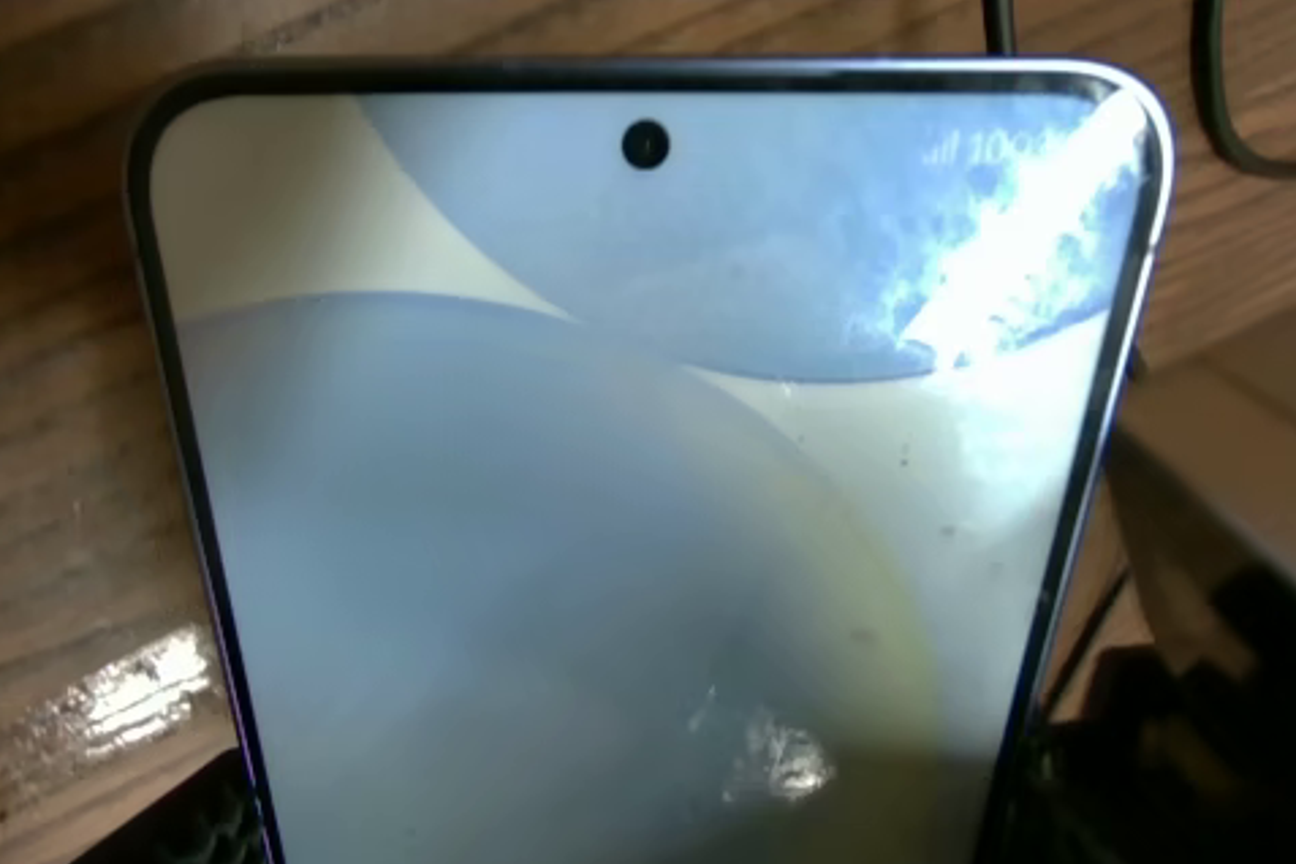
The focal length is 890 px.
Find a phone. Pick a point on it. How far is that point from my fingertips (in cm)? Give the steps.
Where the fingertips would meet: pixel (583, 800), depth ≈ 9.5 cm
Phone: pixel (639, 335), depth ≈ 6.7 cm
Ahead = object depth − fingertip depth = 6.7 − 9.5 = -2.8 cm
Right of the fingertips ≈ 0.5 cm
Down from the fingertips ≈ -4.5 cm
Distance = √(ahead² + right² + down²) = √((-2.8)² + 0.5² + (-4.5)²) = 5.3 cm
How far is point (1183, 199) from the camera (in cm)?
22.2
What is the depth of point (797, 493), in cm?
7.3
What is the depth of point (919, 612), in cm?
7.7
